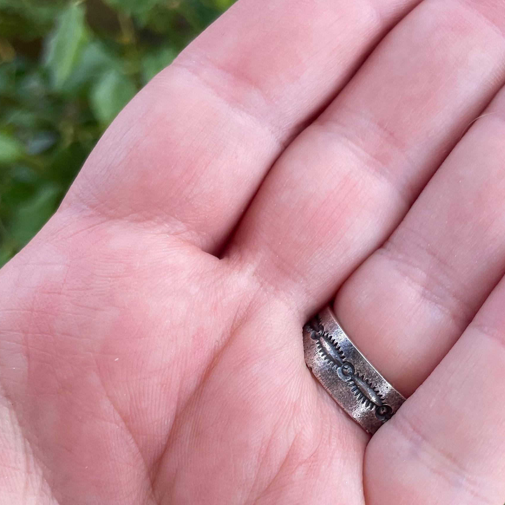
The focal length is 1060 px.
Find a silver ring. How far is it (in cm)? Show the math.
Pixel: (348, 373)
Edge pixels: (310, 321), (386, 422)
Span in pixels = sqrt((386 - 310)**2 + (422 - 321)**2) = 126 px
Real span ~ 1.9 cm
Depth = focal length * real span / span in pixels = 1060 * 1.9 / 126 = 16.0 cm
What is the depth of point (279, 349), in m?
0.157
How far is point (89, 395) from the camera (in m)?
0.153
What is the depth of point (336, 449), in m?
0.154
